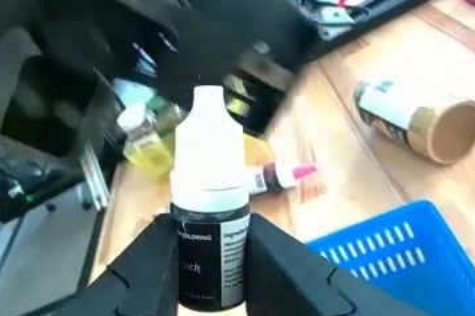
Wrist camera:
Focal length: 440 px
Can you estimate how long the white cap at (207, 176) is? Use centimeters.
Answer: 2.6 cm.
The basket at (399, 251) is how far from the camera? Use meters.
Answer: 0.324 m.
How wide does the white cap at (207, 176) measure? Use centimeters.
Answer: 1.4 cm.
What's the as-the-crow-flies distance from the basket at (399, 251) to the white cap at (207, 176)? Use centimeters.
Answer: 29.2 cm.
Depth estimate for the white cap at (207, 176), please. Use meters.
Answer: 0.089 m.
